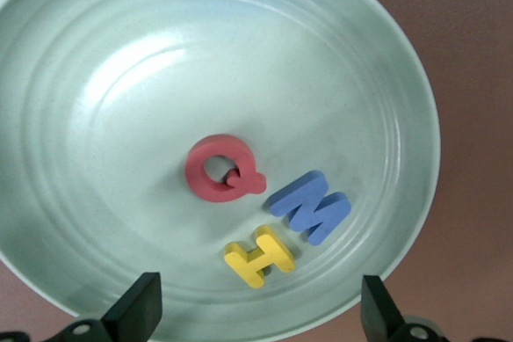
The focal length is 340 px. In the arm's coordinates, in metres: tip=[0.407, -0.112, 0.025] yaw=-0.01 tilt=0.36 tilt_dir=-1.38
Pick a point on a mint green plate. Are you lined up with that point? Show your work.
Mint green plate: pixel (386, 64)
Where the gripper would land: (261, 261)
Error right in the picture ≈ 0.056 m
Error up in the picture ≈ 0.103 m
Picture right, in the arm's axes = (cos(yaw), sin(yaw)) = (cos(-0.01), sin(-0.01)) = (1.000, -0.010)
Picture up, in the arm's axes = (-sin(yaw), cos(yaw)) = (0.010, 1.000)
Move = error right * picture right + error up * picture up = 0.056 * (1.000, -0.010) + 0.103 * (0.010, 1.000) = (0.057, 0.102) m
Goal = tip + move = (0.407, -0.112) + (0.057, 0.102) = (0.464, -0.010) m
Distance to move = sqrt(0.057^2 + 0.102^2) = 0.117 m
Lined up (within 0.02 m)? 0.117 >= 0.02, so no
